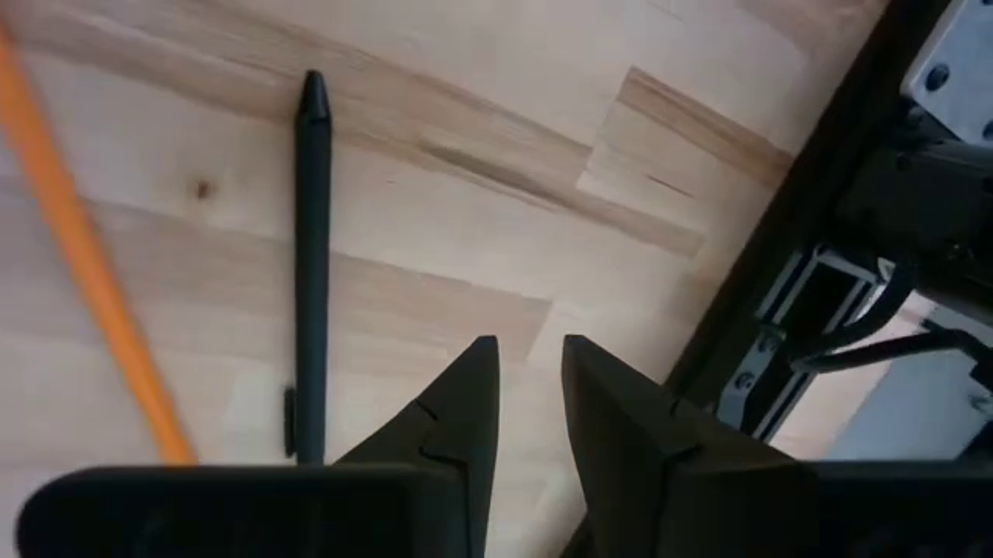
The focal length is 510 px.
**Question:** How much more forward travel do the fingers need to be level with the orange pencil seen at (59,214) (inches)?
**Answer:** About 1.0 in.

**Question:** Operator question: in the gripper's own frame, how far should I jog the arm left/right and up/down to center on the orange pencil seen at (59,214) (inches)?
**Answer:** 4.7 in to the left, 1.0 in up.

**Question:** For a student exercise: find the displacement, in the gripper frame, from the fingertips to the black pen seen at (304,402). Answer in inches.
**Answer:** 2.9 in to the left, 1.7 in down, 1.8 in forward.

